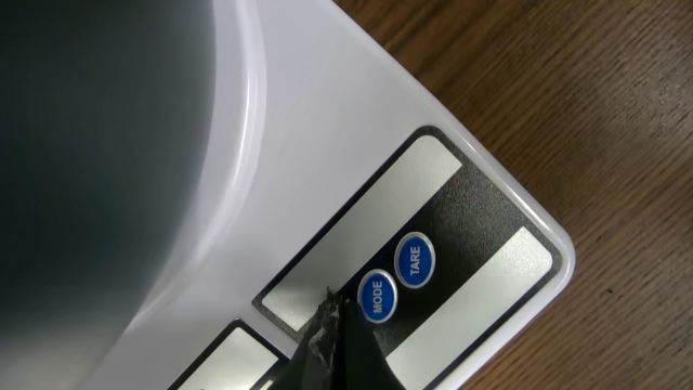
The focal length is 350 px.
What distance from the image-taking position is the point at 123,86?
0.313ft

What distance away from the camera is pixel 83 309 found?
9.7 centimetres

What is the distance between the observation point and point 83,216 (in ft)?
0.316

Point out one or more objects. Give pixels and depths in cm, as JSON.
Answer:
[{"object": "MODE button", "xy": [376, 295], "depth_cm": 9.7}]

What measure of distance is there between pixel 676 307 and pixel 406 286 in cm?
8.8

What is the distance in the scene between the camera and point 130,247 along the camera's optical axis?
0.097m

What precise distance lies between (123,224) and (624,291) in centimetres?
15.1

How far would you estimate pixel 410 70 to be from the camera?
11.0 centimetres

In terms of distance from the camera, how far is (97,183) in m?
0.096

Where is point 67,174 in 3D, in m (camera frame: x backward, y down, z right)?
(-0.096, -0.006, -0.077)

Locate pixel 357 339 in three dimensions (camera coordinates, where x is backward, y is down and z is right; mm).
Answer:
(-71, 29, 2)

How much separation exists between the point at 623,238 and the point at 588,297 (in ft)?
0.069

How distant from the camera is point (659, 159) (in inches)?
4.19

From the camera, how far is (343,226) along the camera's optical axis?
94 millimetres
